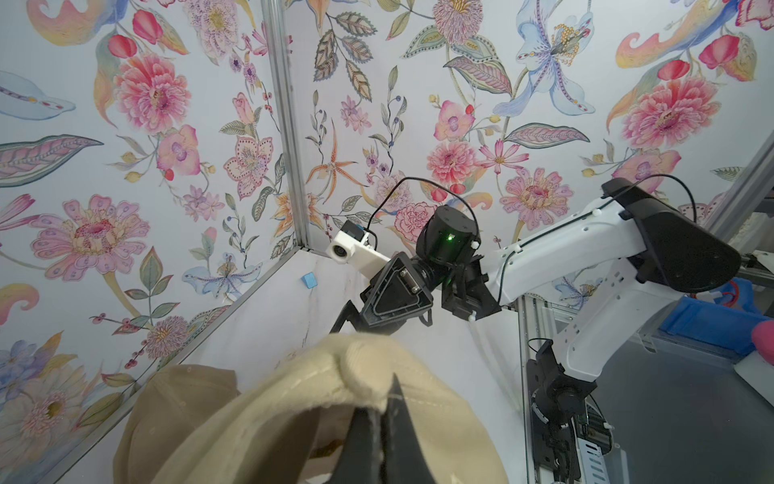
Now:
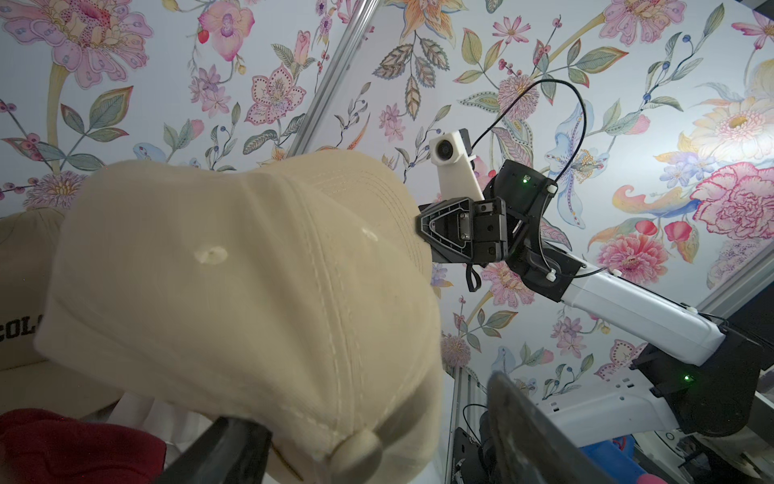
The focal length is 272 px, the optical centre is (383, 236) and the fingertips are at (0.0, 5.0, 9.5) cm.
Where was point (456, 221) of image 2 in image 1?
[400, 281]
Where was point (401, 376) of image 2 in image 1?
out of view
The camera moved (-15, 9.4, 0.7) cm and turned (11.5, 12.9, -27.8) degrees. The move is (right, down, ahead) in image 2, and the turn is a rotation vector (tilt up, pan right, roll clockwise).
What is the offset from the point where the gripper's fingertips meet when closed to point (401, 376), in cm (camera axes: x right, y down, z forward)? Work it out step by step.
Match in image 1: out of view, so can't triangulate
Depth ≈ 8.6 cm
Right of the camera ≈ 0.6 cm
Down from the camera ≈ 4.2 cm
Offset = (right, down, depth) − fingertips = (0.6, 4.2, 8.6) − (0.0, 5.0, 9.5) = (0.6, -0.8, -0.9) cm
Would closing now pinch that exact spot? maybe
